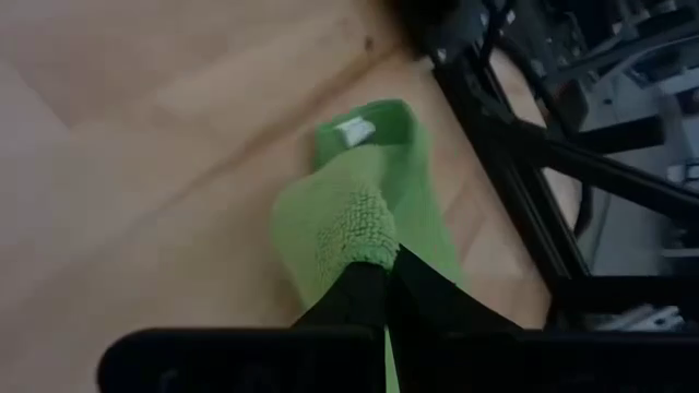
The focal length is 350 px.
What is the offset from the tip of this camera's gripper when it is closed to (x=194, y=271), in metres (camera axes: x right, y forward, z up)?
(-0.087, 0.062, -0.016)

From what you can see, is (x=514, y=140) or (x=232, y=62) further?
(x=514, y=140)

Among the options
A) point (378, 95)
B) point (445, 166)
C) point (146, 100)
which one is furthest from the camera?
point (445, 166)

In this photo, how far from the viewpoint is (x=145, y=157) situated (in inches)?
6.54

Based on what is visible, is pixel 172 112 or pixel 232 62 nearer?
pixel 172 112

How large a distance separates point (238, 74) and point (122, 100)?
0.064 meters

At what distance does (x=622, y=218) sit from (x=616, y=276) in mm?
3260

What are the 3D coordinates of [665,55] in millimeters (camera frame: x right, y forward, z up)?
(2555, 2854, 1182)

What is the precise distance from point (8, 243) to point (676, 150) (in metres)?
5.401

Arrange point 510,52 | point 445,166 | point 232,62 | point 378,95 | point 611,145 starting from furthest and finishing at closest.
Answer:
point 510,52, point 611,145, point 445,166, point 378,95, point 232,62

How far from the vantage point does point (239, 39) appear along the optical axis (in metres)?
0.208

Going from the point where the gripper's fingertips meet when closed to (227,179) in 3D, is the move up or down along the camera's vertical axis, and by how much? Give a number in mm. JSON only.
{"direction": "up", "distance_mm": 30}

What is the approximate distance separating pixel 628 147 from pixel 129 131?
438 mm

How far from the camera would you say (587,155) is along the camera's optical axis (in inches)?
12.14

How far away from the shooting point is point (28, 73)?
143 millimetres

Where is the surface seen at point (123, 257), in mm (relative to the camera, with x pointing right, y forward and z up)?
(-100, 154, -25)

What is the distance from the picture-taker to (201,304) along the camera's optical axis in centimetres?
17.1

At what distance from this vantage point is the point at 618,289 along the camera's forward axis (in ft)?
1.192

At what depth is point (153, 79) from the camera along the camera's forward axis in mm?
173

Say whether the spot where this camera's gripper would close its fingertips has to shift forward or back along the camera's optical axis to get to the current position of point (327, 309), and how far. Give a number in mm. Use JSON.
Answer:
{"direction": "back", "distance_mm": 45}

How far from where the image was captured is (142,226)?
160 millimetres

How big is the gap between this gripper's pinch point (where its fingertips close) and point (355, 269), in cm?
2.8

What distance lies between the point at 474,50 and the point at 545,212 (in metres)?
0.199

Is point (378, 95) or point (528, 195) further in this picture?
point (528, 195)

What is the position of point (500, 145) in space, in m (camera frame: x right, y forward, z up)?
(0.146, 0.345, 0.053)

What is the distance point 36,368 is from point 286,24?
8.67 inches

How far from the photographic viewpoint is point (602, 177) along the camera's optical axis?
1.000 feet
